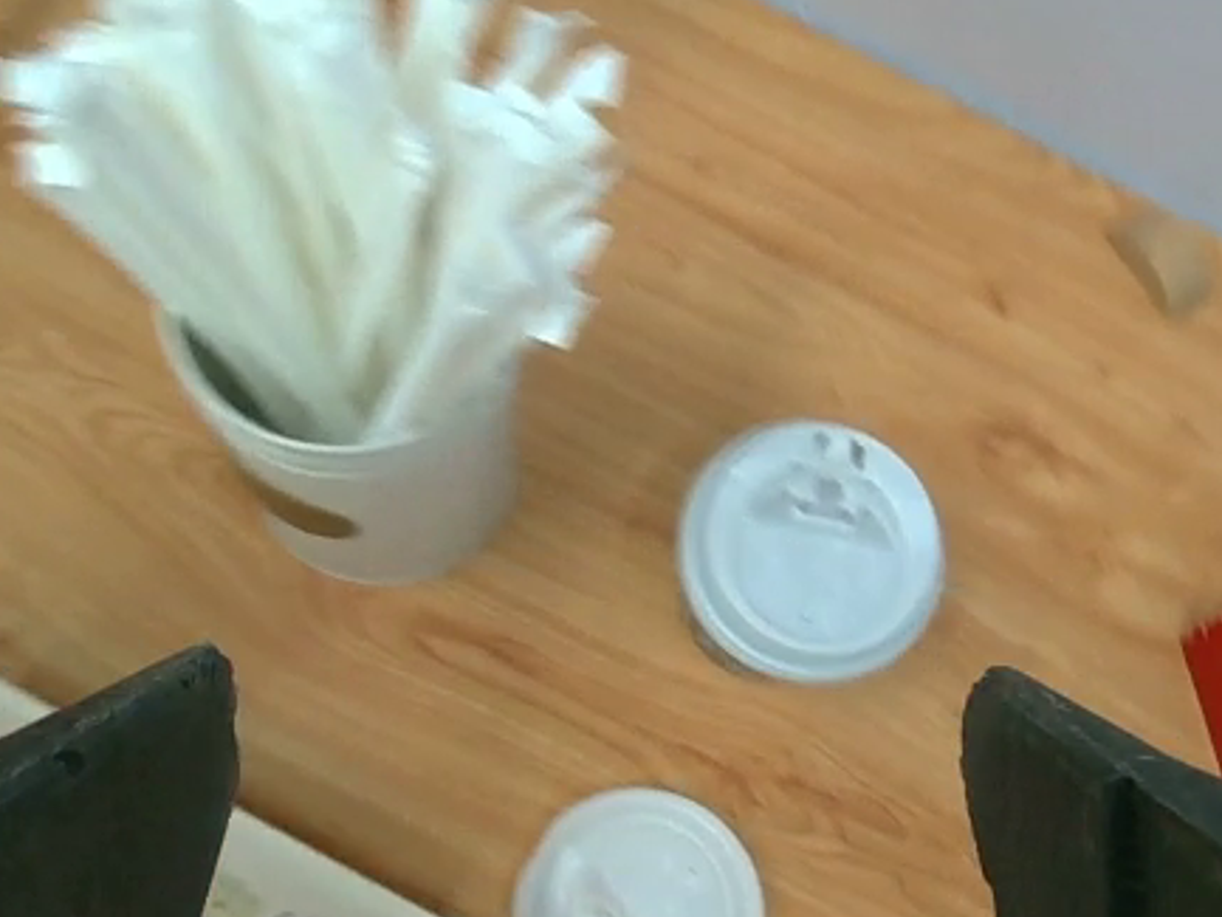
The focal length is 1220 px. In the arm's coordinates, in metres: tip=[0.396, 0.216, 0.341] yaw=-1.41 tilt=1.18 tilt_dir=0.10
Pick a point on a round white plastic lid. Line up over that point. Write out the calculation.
Round white plastic lid: at (636, 909)
Where the gripper would land: (525, 831)
Error right in the picture: about 0.042 m
Error up in the picture: about -0.028 m
Picture right, in the arm's axes = (cos(yaw), sin(yaw)) = (cos(-1.41), sin(-1.41)) = (0.160, -0.987)
Picture up, in the arm's axes = (-sin(yaw), cos(yaw)) = (0.987, 0.160)
Move = error right * picture right + error up * picture up = 0.042 * (0.160, -0.987) + (-0.028) * (0.987, 0.160) = (-0.021, -0.046) m
Goal = tip + move = (0.396, 0.216) + (-0.021, -0.046) = (0.375, 0.170) m
Distance to move = sqrt((-0.021)^2 + (-0.046)^2) = 0.051 m
Lined up before moving (within 0.02 m)? 0.051 >= 0.02, so no
